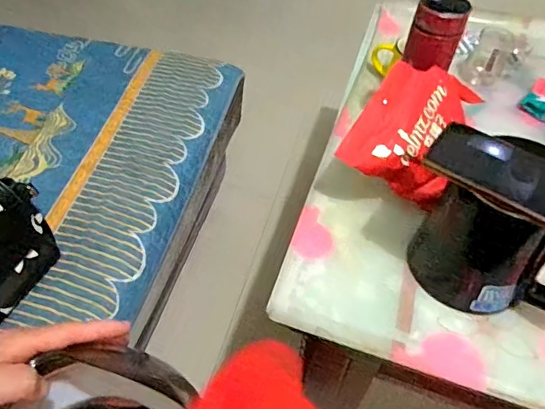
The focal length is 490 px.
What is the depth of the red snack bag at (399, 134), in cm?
63.8
